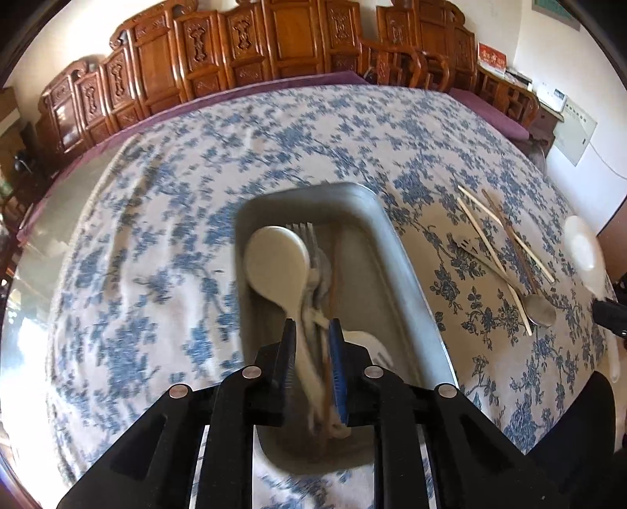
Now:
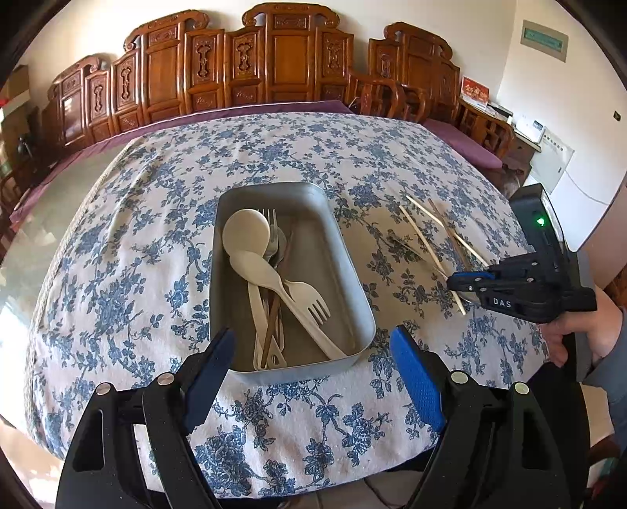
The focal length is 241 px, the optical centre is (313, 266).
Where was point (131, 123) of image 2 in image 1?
[130, 119]
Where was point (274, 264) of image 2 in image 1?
[317, 301]
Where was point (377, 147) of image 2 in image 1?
[412, 122]
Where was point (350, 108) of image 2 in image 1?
[365, 79]
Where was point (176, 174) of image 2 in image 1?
[178, 175]
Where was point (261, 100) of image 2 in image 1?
[267, 78]
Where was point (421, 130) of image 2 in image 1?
[450, 100]
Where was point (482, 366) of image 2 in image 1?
[541, 395]
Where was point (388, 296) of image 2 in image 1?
[457, 328]
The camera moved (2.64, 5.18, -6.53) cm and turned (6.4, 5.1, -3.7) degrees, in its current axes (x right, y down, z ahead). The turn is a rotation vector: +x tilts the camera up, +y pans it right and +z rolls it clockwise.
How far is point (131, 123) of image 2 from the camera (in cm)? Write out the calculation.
In image 1: (130, 119)
Lens distortion: too large to triangulate
Depth ~ 90.3 cm
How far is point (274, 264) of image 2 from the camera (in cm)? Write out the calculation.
In image 1: (317, 301)
Lens distortion: small
Corrected for the turn = (317, 301) rotated by (-6.4, -5.1, 3.7) degrees = (292, 329)
Disparity in y = 329 - 264 = 65 px
Pixels from centre = 329 - 266 = 63 px
Depth = (focal length * move down - pixels from centre * move ahead) / disparity = (241 * 5.18 - 63 * (-6.53)) / 65 = (1248.38 - (-411.39)) / 65 = 1659.77 / 65 = 25.5 cm
